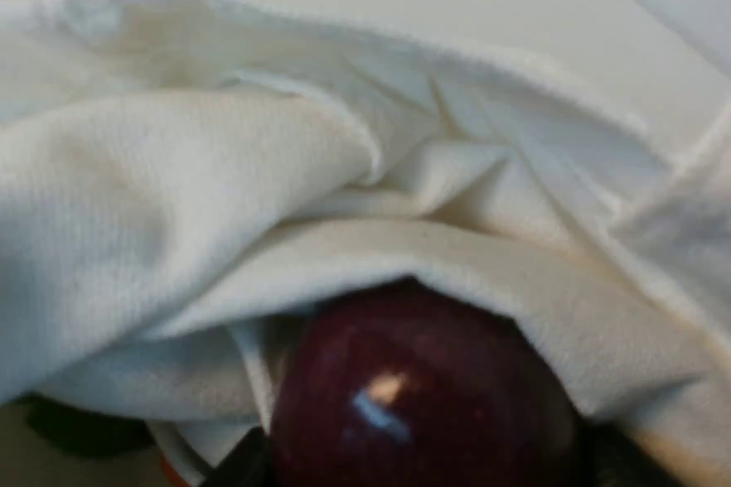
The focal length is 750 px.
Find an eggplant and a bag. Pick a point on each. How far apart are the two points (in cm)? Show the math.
Eggplant: pixel (424, 426), depth: about 8.8 cm
Bag: pixel (110, 209), depth: about 9.7 cm
Difference across the image: about 4.8 cm
Depth difference = 9.7 - 8.8 = 0.9 cm
Distance = sqrt(difference across the image^2 + depth difference^2) = sqrt(4.8^2 + 0.9^2) = 4.9 cm
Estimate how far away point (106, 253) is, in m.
0.097
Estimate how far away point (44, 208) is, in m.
0.093
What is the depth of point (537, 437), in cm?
9.1
